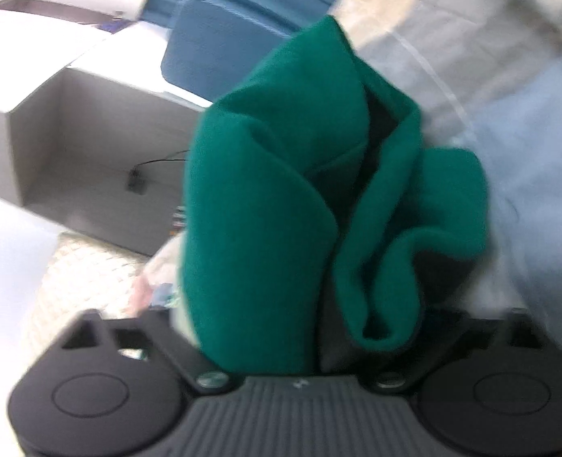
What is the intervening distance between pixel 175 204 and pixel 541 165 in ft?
4.713

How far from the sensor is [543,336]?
56mm

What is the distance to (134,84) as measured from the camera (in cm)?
101.7

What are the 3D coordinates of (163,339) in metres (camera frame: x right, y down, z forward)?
(-0.032, 0.030, 0.074)

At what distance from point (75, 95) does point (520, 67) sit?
56.22 inches

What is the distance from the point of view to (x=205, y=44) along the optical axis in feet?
3.069

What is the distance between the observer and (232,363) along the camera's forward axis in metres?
0.067

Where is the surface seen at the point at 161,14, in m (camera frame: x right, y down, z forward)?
(-0.774, -1.318, 1.425)

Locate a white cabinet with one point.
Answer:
[54,104]

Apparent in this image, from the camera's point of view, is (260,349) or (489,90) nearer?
(260,349)

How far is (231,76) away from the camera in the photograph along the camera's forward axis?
104.1cm

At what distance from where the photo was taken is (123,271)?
1040 mm

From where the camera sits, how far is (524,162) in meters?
0.094

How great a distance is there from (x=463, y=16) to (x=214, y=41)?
101.6cm

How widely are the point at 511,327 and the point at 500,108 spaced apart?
4.21 inches

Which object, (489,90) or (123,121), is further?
(123,121)

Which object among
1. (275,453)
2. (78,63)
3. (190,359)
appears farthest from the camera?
(78,63)

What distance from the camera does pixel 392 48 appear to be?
0.217m
